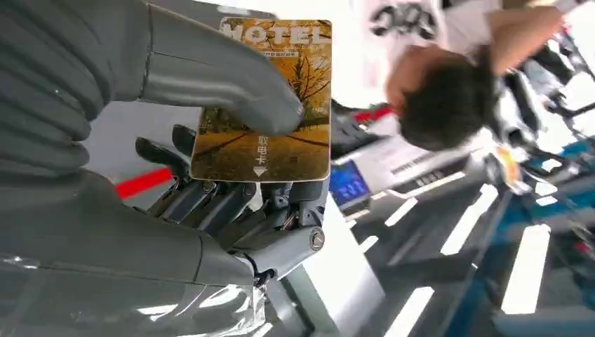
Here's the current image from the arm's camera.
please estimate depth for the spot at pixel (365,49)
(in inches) 26.2 inches.
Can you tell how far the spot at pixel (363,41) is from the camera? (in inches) 25.9 inches.
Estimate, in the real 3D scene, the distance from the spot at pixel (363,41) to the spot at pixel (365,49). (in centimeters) 1.7 centimeters.
